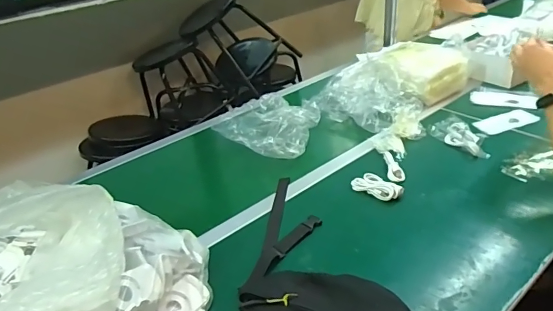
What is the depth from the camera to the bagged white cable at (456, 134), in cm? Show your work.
Edges: (432, 124), (489, 157)
Physical size across the line of sight: about 17.0 cm
Size in the image = sqrt((489 - 432)^2 + (157 - 124)^2) = 66 px
Focal length: about 410 px
Distance from the camera = focal length * physical size / size in the image = 410 * 17.0 / 66 = 105.6 cm
